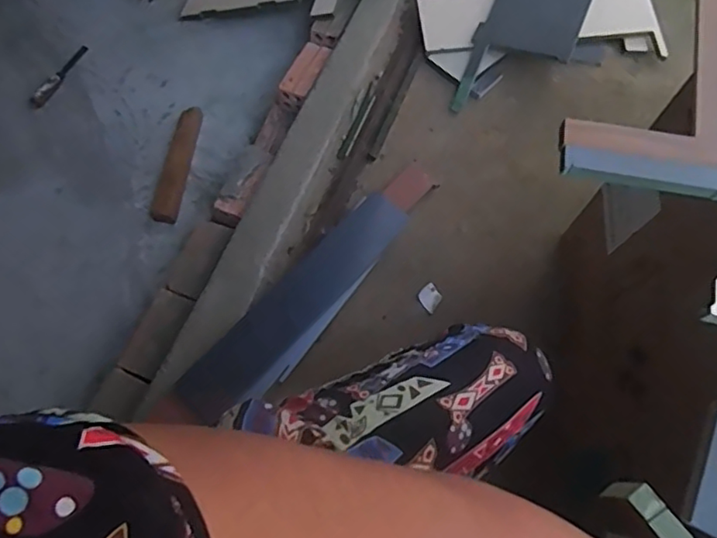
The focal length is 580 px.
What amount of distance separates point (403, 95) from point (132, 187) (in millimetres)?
700

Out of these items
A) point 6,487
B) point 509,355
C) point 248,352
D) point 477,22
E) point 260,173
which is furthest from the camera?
point 477,22

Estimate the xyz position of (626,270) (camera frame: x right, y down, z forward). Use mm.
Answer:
(412, 1, 907)

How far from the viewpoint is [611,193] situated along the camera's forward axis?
38.02 inches

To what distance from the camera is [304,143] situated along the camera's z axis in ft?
4.067

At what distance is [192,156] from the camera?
147.9 centimetres

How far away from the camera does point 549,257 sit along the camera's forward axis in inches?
46.41

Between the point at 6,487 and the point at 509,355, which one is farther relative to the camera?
the point at 509,355

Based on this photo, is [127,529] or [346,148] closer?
[127,529]

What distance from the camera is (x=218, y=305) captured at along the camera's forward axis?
3.529 feet

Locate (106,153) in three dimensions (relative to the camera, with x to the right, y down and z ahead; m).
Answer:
(-0.661, -0.302, 1.472)

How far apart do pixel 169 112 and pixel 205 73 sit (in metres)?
0.156

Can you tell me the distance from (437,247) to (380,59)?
52.2 cm

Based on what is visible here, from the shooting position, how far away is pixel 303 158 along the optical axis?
3.991ft

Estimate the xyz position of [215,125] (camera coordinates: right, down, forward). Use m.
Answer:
(-0.383, -0.385, 1.513)

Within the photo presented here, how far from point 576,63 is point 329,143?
0.639m

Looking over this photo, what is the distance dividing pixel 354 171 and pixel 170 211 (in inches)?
18.86

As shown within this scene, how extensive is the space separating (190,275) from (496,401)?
2.642 ft

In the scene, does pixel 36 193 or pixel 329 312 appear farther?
pixel 36 193

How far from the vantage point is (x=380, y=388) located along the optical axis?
20.51 inches

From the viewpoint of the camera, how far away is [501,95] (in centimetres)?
134.1

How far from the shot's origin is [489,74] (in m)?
1.345

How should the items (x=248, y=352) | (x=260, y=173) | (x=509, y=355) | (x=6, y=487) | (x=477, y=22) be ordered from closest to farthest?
(x=6, y=487) → (x=509, y=355) → (x=248, y=352) → (x=260, y=173) → (x=477, y=22)
